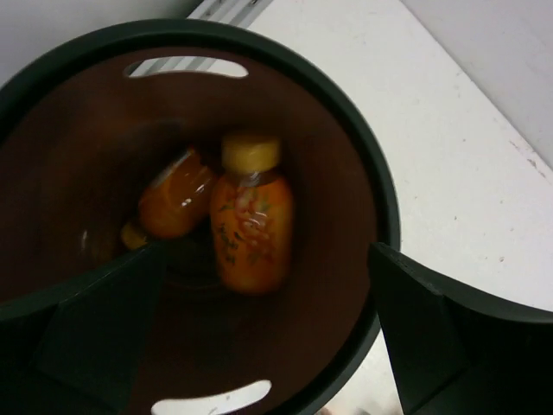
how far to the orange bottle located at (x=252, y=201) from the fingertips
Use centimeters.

8.9 centimeters

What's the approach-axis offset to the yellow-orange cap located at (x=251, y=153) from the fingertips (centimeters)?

9.6 centimeters

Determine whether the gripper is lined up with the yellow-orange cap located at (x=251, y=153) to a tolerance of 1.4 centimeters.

no

